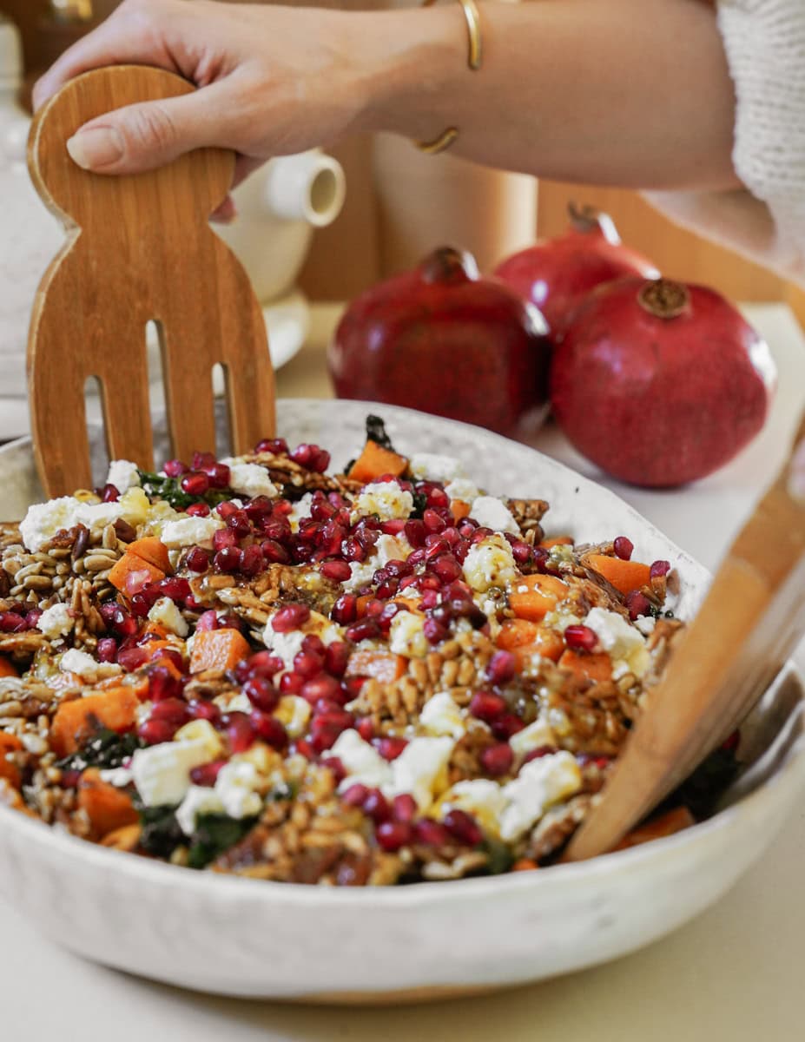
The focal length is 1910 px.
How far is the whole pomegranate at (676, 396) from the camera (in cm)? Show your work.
Opposite edges: (550, 383), (773, 383)
Real span ~ 8.2 cm
Span in the image = 773 - 550 = 223 px
Distance = focal length * real span / span in the image = 1910 * 8.2 / 223 = 70.2 cm
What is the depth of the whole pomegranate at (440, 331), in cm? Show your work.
Opposite edges: (330, 346), (552, 346)
Real span ~ 8.4 cm
Span in the image = 552 - 330 = 222 px
Distance = focal length * real span / span in the image = 1910 * 8.4 / 222 = 72.3 cm
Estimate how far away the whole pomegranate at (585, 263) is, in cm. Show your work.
Opposite edges: (523, 299), (614, 222)
Real span ~ 5.0 cm
Span in the image = sqrt((614 - 523)**2 + (299 - 222)**2) = 119 px
Distance = focal length * real span / span in the image = 1910 * 5.0 / 119 = 80.3 cm
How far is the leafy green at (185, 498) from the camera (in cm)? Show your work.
Opposite edges: (145, 493), (231, 490)
Real span ~ 2.6 cm
Span in the image = sqrt((231 - 145)**2 + (493 - 490)**2) = 86 px
Distance = focal length * real span / span in the image = 1910 * 2.6 / 86 = 57.7 cm
